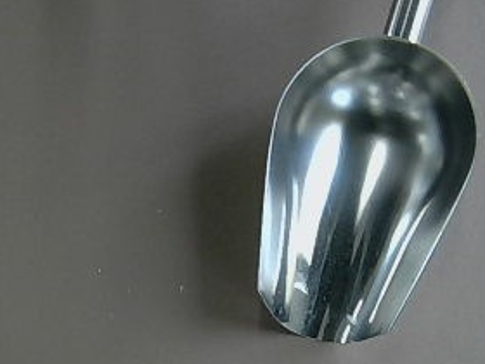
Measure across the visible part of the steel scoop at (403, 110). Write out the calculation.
True size ≈ 9.1 cm
Endpoints: (283, 95), (475, 119)
Size in pixels = √((475 - 283)² + (119 - 95)²) = 193 px
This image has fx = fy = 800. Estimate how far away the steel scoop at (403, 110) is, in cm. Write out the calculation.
Depth = focal length · true size / size in pixels = 800 · 9.1 / 193 = 37.7 cm
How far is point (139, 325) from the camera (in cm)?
41.0
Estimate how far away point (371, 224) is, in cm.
39.3
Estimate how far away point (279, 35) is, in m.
0.43
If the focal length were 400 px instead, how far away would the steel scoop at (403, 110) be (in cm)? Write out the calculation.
Depth = focal length · true size / size in pixels = 400 · 9.1 / 193 = 18.9 cm
